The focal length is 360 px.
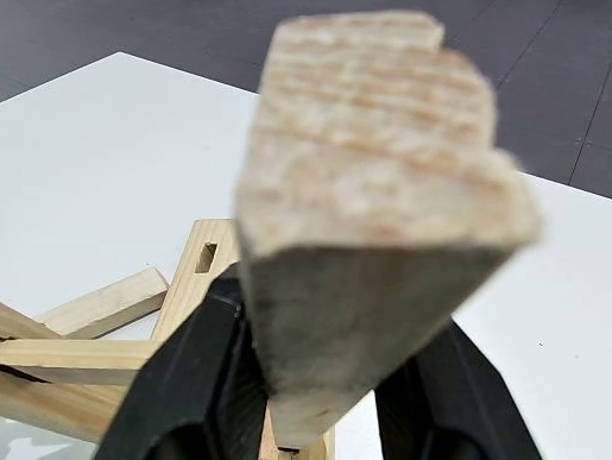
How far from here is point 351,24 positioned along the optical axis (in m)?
0.06

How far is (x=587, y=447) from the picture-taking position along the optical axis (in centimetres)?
19.8

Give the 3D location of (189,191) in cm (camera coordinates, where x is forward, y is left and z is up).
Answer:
(38.4, 12.1, 4.0)

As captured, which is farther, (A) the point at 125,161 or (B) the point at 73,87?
(B) the point at 73,87

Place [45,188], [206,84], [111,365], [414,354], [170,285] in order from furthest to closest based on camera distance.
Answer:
[206,84]
[45,188]
[170,285]
[111,365]
[414,354]

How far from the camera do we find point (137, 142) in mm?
458

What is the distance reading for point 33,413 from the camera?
16.3 centimetres

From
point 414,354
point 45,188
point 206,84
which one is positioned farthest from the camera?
point 206,84

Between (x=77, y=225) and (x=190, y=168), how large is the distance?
0.12 meters

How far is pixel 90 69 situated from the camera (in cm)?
62.2

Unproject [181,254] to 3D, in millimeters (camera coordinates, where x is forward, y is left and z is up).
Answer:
(326, 110, -22)

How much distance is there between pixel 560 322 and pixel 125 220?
0.39 metres

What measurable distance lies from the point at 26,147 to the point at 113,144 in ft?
0.38

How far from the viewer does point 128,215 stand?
1.210 feet

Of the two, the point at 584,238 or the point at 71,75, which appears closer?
the point at 584,238

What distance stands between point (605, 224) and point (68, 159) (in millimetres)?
565

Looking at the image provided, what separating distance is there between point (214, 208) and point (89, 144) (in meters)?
0.22

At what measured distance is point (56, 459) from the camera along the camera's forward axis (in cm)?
22.6

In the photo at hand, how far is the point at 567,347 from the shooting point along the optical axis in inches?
9.28

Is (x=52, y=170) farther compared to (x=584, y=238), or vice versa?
(x=52, y=170)

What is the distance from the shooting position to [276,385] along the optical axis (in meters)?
0.07

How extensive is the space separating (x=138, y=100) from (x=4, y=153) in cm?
17.5

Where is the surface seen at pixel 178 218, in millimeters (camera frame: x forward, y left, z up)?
(359, 123, 11)
